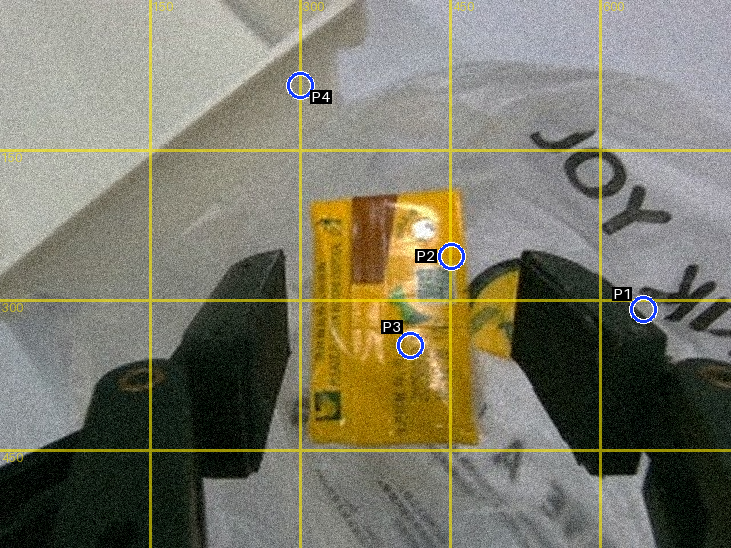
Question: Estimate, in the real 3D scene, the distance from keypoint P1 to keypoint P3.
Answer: The vector from keypoint P1 to keypoint P3 has a length of 14.9 cm.

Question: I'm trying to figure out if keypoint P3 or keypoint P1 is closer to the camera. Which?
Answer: For keypoint P3 versus keypoint P1, closer to the camera is keypoint P3.

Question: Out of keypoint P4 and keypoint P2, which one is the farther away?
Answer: Given keypoint P4 and keypoint P2, the farther one from the lens is keypoint P4.

